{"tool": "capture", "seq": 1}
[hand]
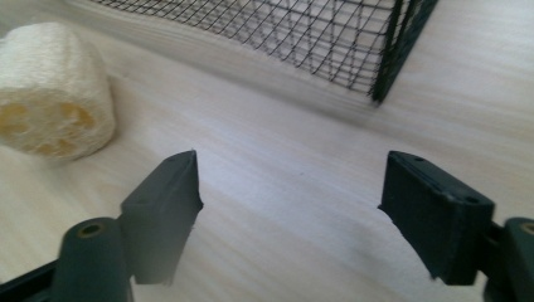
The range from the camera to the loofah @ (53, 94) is fourteen centimetres.
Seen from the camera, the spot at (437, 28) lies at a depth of nineteen centimetres.
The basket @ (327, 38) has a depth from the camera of twenty centimetres.
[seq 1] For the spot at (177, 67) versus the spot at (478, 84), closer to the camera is the spot at (478, 84).
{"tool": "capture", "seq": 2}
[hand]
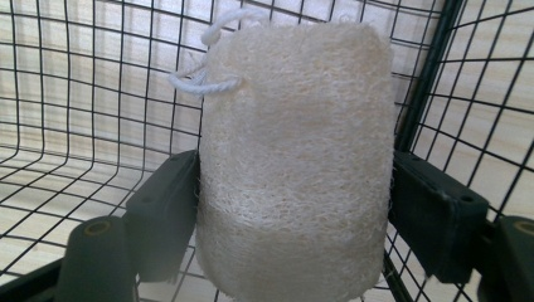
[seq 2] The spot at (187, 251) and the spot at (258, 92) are twelve centimetres apart.
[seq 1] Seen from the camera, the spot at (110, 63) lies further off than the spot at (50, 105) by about nine centimetres.
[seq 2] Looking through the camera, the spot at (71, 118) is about fourteen centimetres away.
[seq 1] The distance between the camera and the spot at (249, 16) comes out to twenty-three centimetres.
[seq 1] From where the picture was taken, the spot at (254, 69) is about twenty centimetres away.
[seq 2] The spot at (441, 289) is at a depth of fifteen centimetres.
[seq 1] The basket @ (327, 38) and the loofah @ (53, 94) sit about eighteen centimetres from each other.
